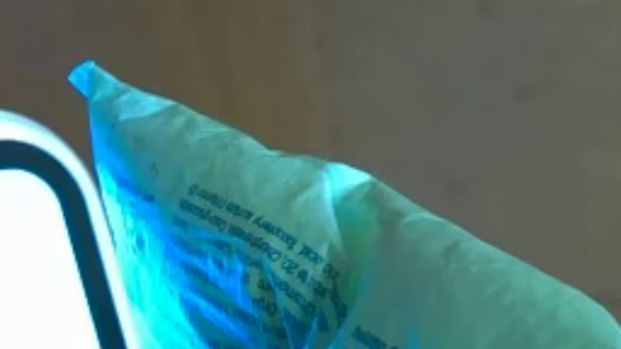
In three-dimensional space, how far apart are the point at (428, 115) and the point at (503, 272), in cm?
15.7cm
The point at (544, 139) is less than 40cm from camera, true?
Yes
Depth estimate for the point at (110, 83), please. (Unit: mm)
135mm
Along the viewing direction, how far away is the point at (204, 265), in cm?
10.6cm
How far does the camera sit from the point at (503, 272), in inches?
3.4in
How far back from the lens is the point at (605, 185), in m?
0.229m
